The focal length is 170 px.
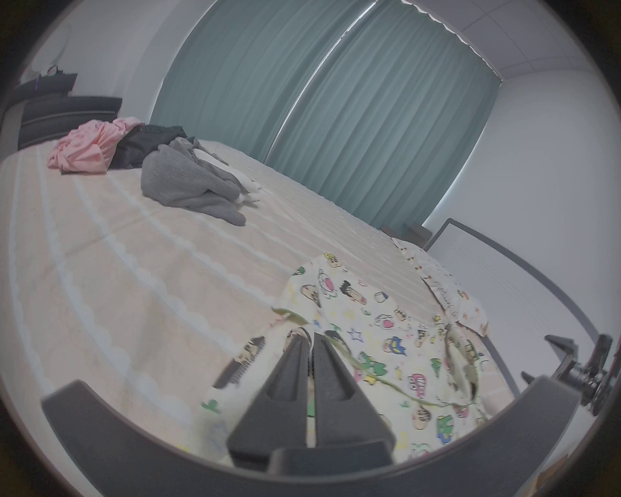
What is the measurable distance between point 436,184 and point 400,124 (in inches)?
26.57

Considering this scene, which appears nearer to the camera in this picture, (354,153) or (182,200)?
(182,200)

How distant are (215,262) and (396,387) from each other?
0.301 m

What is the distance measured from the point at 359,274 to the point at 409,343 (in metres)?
0.201

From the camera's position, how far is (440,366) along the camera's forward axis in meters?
0.236

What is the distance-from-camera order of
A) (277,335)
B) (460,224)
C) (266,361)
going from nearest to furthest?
(266,361)
(277,335)
(460,224)

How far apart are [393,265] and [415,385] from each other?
0.540 metres

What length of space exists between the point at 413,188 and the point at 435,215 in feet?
1.131

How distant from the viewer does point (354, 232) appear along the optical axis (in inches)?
30.90

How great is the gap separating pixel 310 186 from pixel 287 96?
2.744ft

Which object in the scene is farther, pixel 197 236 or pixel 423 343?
pixel 423 343

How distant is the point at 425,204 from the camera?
1449 mm

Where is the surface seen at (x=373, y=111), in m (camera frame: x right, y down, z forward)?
(0.549, -1.167, 1.115)

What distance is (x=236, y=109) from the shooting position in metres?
1.183

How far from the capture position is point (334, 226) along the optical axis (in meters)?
0.681

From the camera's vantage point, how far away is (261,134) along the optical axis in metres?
1.279

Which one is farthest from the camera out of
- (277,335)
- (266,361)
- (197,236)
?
(197,236)

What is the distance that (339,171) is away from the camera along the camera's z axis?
1.375 metres

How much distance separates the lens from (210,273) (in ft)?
0.634

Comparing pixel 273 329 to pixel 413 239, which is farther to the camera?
pixel 413 239

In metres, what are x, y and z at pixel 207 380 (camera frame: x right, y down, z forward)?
(-0.082, 0.107, 0.100)

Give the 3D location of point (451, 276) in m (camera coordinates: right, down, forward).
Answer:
(0.872, 0.173, 0.822)

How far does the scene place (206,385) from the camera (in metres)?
0.096
